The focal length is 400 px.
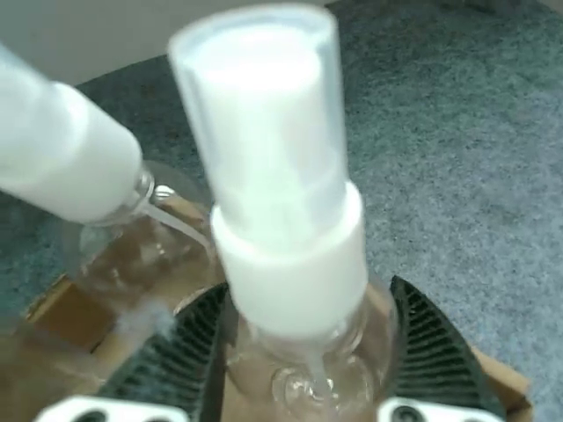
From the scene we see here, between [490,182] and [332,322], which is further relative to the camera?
[490,182]

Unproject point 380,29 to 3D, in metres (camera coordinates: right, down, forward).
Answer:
(0.064, -0.132, 0.289)

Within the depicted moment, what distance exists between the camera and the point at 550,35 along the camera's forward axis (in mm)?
276

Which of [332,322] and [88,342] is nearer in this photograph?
[332,322]

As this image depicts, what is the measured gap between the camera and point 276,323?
0.089 meters

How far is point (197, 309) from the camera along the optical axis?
9.9cm

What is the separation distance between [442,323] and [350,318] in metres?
0.023

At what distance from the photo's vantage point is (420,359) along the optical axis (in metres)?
0.088

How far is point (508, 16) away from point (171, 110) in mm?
251

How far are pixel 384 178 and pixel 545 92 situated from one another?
12.3 cm

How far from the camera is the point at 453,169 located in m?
0.217

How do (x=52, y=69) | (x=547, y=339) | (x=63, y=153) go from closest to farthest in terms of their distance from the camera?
(x=63, y=153), (x=547, y=339), (x=52, y=69)

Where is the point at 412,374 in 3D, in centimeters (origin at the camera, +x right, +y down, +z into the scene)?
(2.6, 3.5, 8.5)

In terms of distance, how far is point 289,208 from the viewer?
0.077 m

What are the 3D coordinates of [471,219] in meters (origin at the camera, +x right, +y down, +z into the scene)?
(0.090, 0.004, 0.199)

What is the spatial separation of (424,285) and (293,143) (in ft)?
0.439

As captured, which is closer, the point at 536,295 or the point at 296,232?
the point at 296,232

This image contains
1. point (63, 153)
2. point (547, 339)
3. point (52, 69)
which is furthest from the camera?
point (52, 69)

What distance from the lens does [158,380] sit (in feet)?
0.261

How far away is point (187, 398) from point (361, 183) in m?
0.159

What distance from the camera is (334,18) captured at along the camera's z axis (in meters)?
0.287

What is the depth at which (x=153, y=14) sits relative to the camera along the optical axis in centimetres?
26.7

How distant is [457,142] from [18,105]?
0.216m
